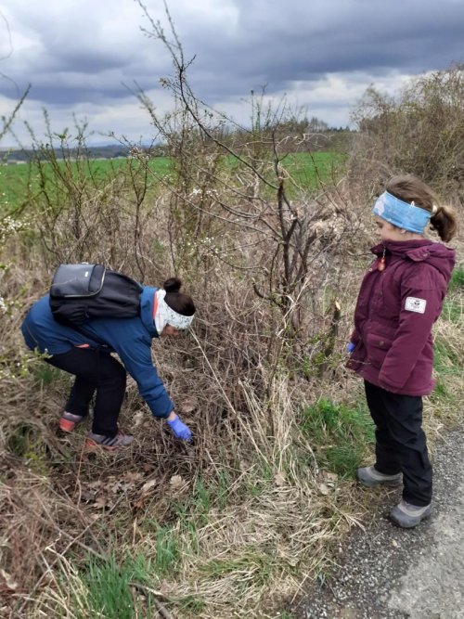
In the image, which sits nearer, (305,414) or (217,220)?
(305,414)

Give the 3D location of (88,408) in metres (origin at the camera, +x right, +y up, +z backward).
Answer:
(-1.01, -0.70, -3.20)

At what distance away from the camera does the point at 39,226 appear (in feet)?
13.2

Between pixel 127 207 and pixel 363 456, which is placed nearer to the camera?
pixel 363 456

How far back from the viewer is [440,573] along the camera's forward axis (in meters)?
2.20

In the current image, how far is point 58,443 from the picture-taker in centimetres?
289

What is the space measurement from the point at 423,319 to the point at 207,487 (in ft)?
5.02

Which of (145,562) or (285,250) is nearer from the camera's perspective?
(145,562)

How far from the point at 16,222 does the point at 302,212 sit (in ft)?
6.79

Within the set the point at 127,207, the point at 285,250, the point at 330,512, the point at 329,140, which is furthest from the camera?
the point at 127,207

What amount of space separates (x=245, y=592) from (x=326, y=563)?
0.45 m

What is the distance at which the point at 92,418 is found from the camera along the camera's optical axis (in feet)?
10.6

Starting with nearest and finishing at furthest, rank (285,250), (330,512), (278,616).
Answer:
(278,616) < (330,512) < (285,250)

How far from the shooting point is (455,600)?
2066mm

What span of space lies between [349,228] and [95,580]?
2846mm

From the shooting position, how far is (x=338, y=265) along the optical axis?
4.65 metres

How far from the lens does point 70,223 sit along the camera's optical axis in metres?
4.10

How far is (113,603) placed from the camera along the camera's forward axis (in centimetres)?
197

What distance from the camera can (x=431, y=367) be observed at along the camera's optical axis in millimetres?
2289

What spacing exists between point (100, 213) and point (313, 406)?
8.16 feet

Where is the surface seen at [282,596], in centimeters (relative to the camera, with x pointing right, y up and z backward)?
(24, -133, -212)

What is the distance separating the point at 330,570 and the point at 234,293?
1919mm

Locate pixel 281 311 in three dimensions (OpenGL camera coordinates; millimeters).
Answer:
(331, -12, -3033)
